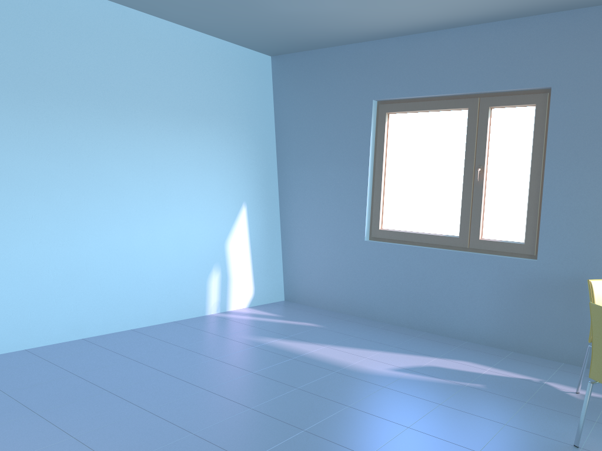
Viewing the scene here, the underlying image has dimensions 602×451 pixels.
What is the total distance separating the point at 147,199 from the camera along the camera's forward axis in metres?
4.12

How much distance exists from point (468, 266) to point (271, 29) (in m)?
2.57

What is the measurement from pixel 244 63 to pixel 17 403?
358 cm

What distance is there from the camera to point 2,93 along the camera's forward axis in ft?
10.8

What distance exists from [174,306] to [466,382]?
2.37 metres

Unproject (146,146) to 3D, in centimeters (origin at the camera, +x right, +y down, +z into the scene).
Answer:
(-123, -63, 413)

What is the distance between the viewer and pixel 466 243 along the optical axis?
13.8 ft

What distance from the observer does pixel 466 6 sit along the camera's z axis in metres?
3.68

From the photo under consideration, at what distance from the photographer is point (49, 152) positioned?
3522 millimetres

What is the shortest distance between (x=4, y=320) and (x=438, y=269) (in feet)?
10.5

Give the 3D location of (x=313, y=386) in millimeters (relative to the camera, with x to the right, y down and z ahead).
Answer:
(71, 949, 3065)

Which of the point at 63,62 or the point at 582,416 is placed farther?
the point at 63,62

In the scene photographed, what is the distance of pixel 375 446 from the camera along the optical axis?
2.38 m

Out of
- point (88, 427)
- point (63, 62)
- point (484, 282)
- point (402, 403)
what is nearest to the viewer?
point (88, 427)

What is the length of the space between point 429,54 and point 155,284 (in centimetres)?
292

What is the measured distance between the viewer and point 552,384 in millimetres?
3292

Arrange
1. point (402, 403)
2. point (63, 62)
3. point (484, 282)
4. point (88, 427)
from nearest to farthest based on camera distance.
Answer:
1. point (88, 427)
2. point (402, 403)
3. point (63, 62)
4. point (484, 282)

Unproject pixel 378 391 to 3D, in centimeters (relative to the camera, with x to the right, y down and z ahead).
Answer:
(45, 97, 303)

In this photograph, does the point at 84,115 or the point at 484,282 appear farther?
the point at 484,282

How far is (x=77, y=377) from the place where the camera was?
9.91ft

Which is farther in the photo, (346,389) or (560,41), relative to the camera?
(560,41)

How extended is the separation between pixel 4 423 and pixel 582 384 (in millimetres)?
3294

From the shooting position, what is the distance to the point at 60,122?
11.8 feet
